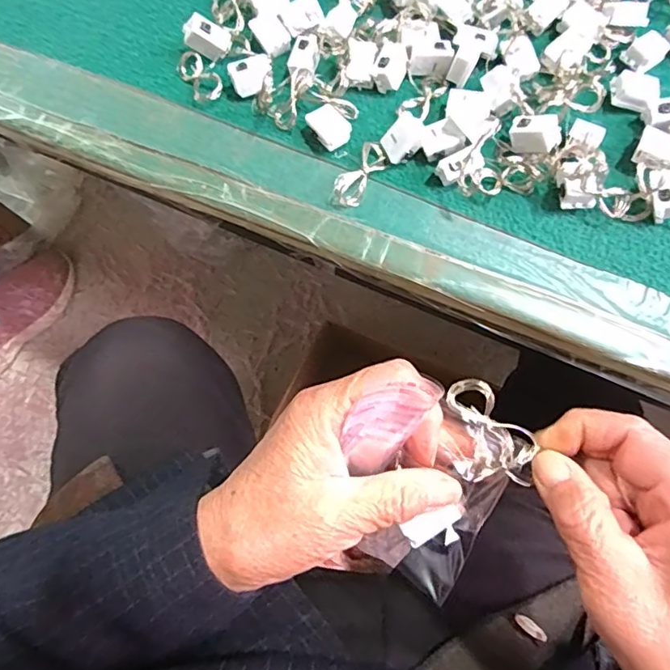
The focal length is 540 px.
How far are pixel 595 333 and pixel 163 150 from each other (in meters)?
0.299

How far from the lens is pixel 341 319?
93.8 cm

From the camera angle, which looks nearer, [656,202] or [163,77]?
[656,202]

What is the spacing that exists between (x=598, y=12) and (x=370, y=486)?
0.337 metres

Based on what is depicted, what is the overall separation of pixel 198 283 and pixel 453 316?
0.687 meters

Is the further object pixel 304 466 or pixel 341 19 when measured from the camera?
pixel 341 19

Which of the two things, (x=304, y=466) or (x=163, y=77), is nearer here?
(x=304, y=466)

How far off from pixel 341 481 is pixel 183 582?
75 mm

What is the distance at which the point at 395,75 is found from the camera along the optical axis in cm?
34.7

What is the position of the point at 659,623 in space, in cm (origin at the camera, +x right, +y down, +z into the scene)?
(11.7, 10.4, 19.4)

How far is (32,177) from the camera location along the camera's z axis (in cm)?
106.0

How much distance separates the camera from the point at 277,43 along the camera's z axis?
14.35 inches

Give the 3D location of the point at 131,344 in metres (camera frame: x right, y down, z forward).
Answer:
(-0.176, 0.007, 0.477)

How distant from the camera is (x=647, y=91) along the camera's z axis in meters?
0.326

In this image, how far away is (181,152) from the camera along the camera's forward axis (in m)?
0.361

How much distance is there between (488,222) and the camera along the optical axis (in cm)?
32.9

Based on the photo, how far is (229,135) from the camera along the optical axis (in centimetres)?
36.1

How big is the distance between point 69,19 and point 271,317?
23.55 inches

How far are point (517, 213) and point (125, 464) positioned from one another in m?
0.331

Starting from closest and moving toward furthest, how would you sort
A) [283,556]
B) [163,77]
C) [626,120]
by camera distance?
[283,556] → [626,120] → [163,77]

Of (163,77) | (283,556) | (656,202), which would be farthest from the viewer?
(163,77)

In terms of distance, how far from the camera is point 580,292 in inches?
12.33

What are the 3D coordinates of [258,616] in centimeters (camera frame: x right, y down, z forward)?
(-4.1, 15.4, 30.4)
